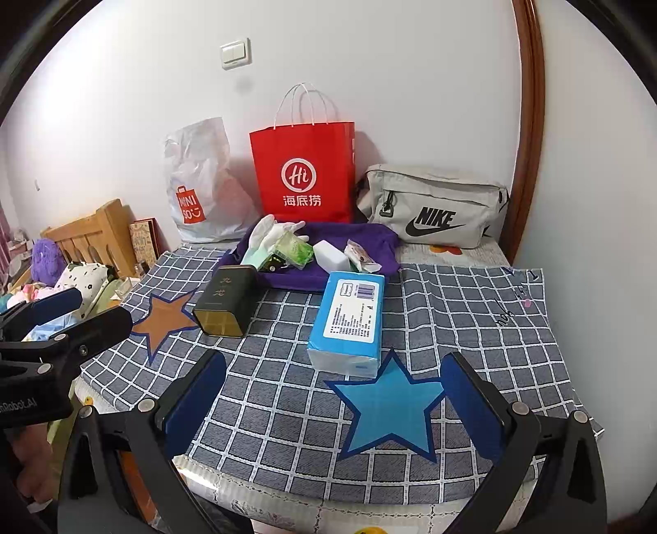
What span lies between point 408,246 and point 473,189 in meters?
0.22

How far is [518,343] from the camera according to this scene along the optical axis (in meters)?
0.33

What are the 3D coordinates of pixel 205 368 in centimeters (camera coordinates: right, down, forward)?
(-5.2, 3.6, 8.8)

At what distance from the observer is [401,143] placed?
57.4 centimetres

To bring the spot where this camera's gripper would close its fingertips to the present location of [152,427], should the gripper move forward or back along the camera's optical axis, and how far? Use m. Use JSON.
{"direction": "back", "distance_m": 0.076}

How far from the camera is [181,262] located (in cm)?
55.9

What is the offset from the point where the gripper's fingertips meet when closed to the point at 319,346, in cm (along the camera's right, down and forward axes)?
(-1.9, 4.6, 17.3)

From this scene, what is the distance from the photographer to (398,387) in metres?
0.30

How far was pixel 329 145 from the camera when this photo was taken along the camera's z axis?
0.49 m

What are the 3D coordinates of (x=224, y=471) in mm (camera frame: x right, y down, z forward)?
(-128, 223, 211)

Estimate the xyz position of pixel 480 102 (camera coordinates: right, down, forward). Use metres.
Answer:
(0.383, -0.464, 0.455)

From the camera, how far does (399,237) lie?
1.904ft

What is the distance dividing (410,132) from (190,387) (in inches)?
26.82

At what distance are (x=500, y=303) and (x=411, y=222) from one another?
26.5cm

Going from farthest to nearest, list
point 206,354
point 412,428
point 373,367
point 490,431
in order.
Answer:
point 373,367, point 412,428, point 206,354, point 490,431

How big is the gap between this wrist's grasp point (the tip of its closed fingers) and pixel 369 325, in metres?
0.20

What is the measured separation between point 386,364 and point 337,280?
14.8cm

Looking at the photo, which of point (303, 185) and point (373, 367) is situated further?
point (303, 185)

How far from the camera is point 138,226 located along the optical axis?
790mm

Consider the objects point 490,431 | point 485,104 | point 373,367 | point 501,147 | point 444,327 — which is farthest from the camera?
point 501,147

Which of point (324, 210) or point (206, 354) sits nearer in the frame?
point (206, 354)

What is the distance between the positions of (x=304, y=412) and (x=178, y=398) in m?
0.25

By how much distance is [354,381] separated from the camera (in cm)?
31.7

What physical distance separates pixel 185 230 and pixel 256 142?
1.004 ft

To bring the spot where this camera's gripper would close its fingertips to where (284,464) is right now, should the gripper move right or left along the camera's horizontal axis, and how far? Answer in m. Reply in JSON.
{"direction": "left", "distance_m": 0.058}

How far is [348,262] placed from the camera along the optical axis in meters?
0.46

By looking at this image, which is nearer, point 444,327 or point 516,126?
point 444,327
